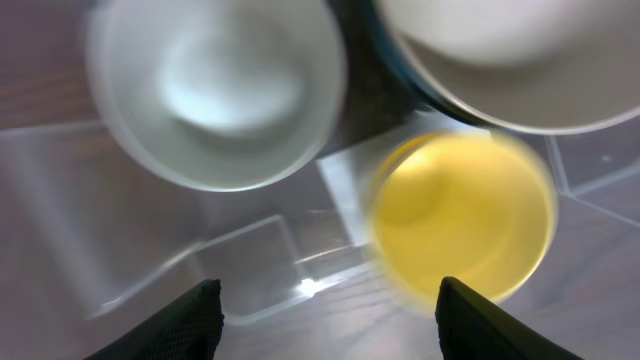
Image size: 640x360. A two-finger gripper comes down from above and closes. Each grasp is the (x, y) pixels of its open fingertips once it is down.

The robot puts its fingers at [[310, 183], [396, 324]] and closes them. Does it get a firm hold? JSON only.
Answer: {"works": false, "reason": "slips"}

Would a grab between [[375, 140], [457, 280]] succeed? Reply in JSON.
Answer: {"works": true}

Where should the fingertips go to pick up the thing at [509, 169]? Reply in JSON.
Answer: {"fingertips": [[366, 246], [442, 125]]}

